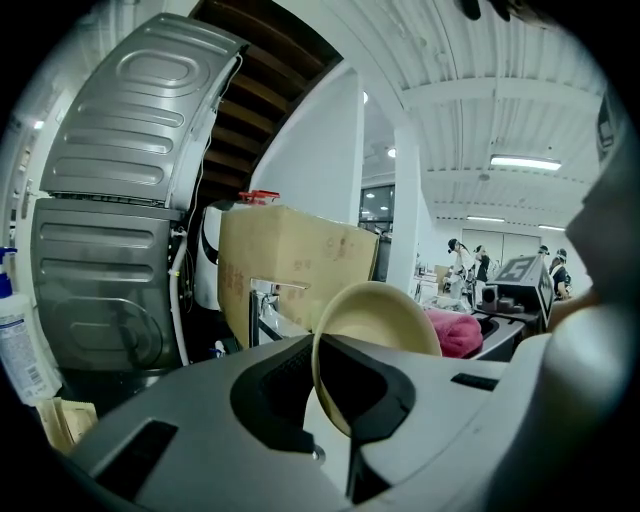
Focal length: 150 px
(1) Checking: how far is pixel (204, 296) from my camera right now?
(1) 170.5 cm
(2) 51.5 cm
(3) 93.7 cm
(4) 310.2 cm
Solution: 3
(2) Measure the straight-line distance from pixel (207, 162) to pixel (415, 341).
(1) 207.7 cm
(2) 100.8 cm
Solution: 1
(3) how much further is pixel (207, 162) than pixel (258, 196) from the cam
(1) 139.4 cm
(2) 72.2 cm
(3) 269.1 cm
Solution: 2
